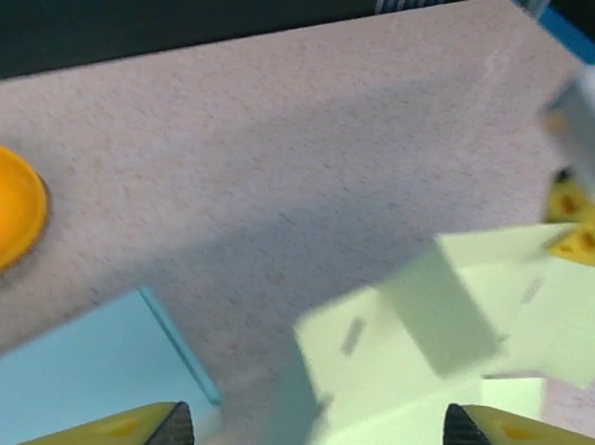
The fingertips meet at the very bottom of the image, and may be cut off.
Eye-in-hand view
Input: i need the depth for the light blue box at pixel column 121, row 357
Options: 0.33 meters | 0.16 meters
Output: 0.33 meters
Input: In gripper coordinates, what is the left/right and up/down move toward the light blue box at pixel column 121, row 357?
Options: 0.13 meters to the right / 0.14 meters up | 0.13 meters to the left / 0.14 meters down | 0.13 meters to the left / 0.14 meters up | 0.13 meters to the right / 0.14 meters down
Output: 0.13 meters to the left / 0.14 meters down
